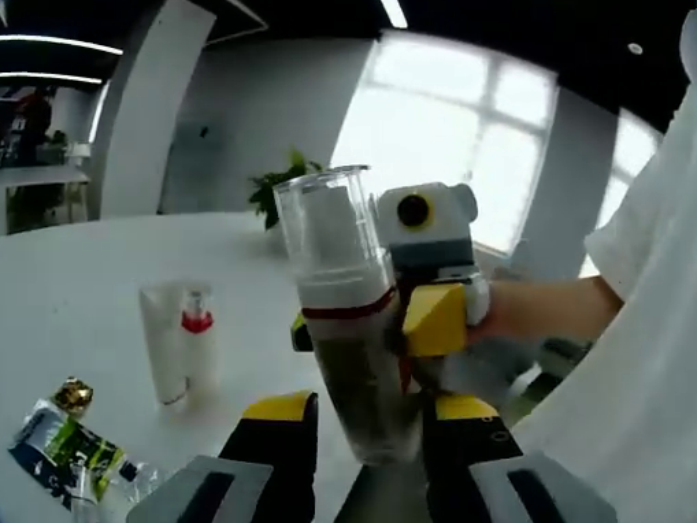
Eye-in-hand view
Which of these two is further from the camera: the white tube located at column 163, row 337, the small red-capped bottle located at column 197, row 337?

The small red-capped bottle is farther.

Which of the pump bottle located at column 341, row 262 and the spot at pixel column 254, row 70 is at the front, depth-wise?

The pump bottle located at column 341, row 262, I think.

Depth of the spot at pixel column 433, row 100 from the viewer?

Roughly 2.06 m.

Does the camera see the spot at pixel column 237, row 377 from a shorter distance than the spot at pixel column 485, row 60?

Yes.

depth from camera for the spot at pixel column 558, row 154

Approximately 1.72 m.

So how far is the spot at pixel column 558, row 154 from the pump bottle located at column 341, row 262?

Roughly 2.46 m.

